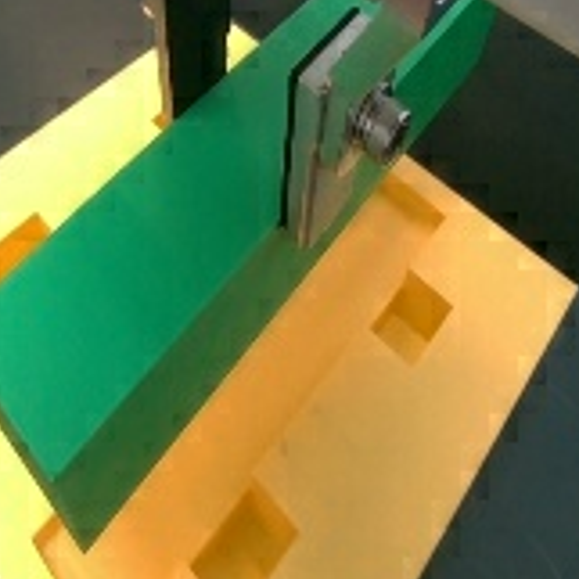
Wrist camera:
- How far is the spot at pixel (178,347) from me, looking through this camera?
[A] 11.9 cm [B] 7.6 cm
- [A]
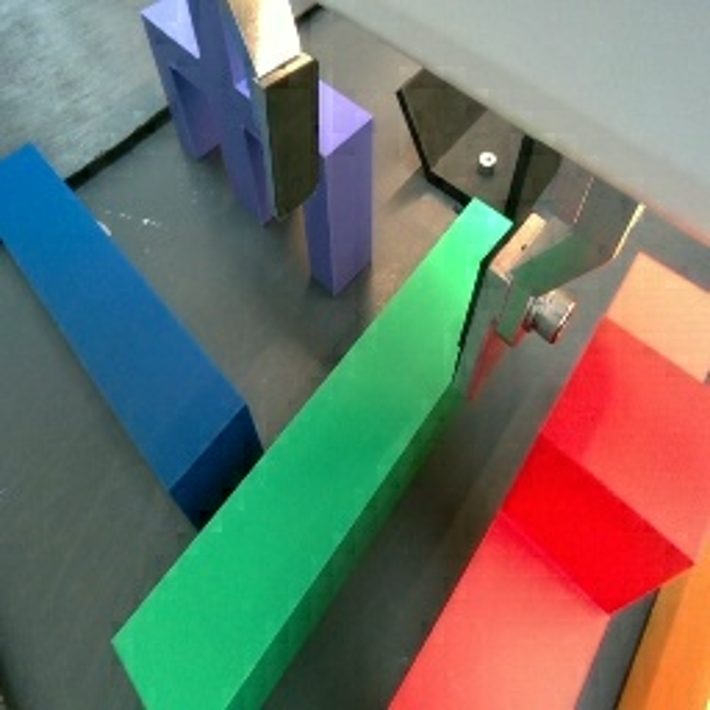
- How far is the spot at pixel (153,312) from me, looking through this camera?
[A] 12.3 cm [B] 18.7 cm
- [B]
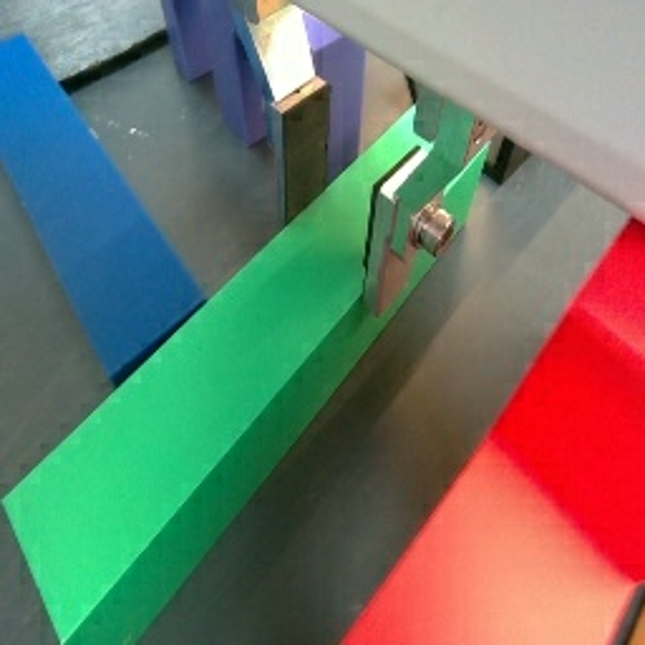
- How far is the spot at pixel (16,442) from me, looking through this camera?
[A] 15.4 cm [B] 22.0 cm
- [A]
